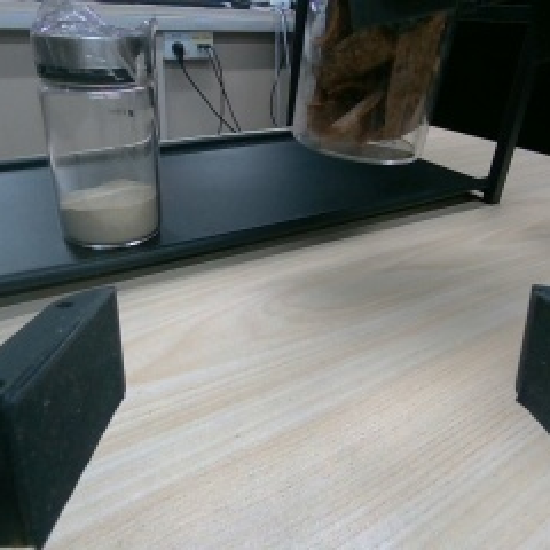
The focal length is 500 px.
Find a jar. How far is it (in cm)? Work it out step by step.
Position in the image: (372, 65)
Endpoints: (301, 74), (433, 91)
Size in the image = sqrt((433 - 301)**2 + (91 - 74)**2) = 133 px
Physical size ~ 5.9 cm
Distance from the camera = focal length * physical size / size in the image = 500 * 5.9 / 133 = 22.2 cm
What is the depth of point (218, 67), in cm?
172.9
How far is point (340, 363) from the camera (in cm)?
21.1
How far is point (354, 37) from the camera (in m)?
0.206
